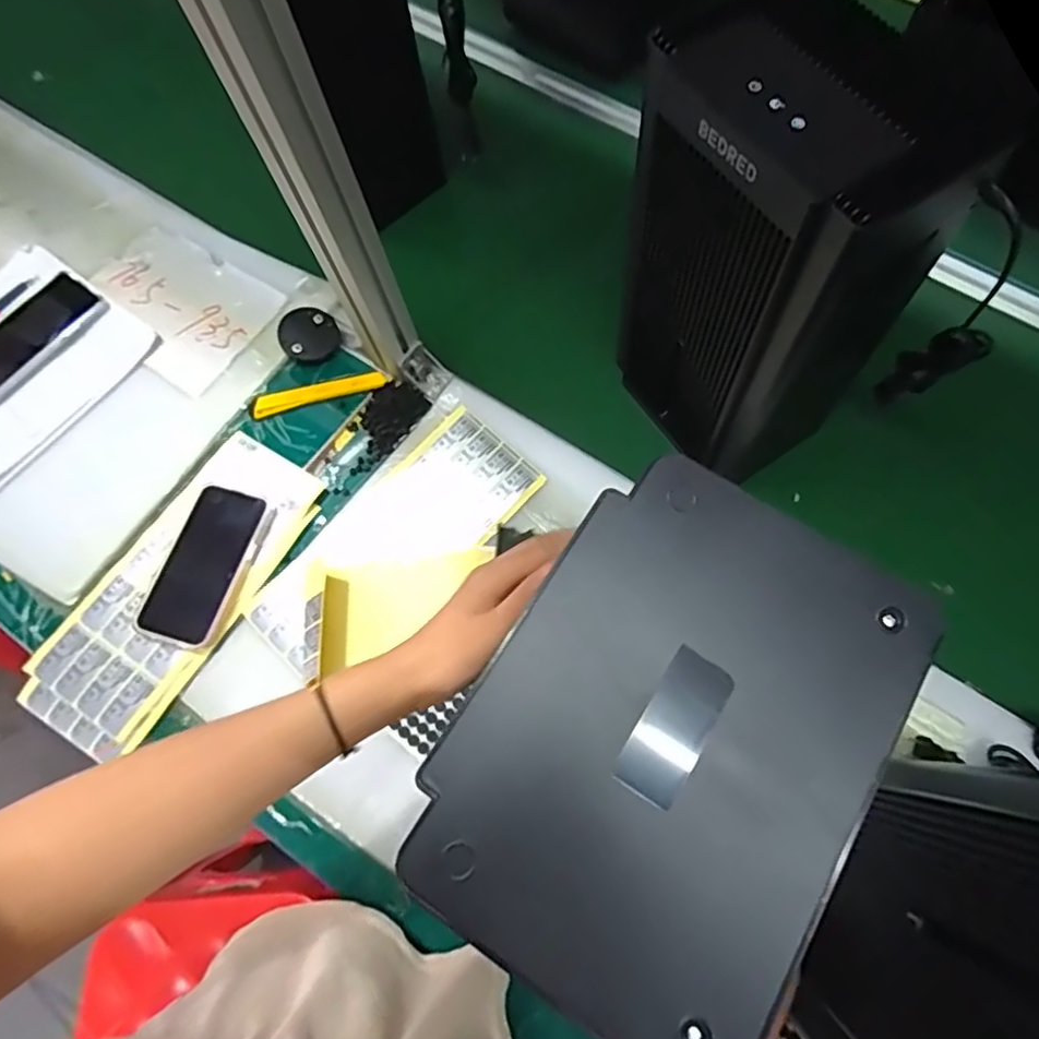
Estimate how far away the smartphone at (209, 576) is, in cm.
62.0
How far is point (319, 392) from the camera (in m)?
0.679
